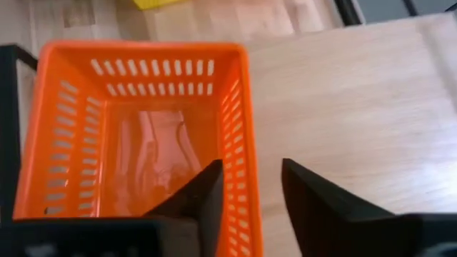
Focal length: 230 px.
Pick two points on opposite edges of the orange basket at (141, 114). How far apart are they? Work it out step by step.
Physical span ≈ 10.4 cm
Edge pixels: (31, 116), (254, 153)
Apparent span = sqrt((254 - 31)^2 + (153 - 116)^2) = 226 px
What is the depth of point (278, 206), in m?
0.172
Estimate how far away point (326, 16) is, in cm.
40.0
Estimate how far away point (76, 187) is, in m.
0.130
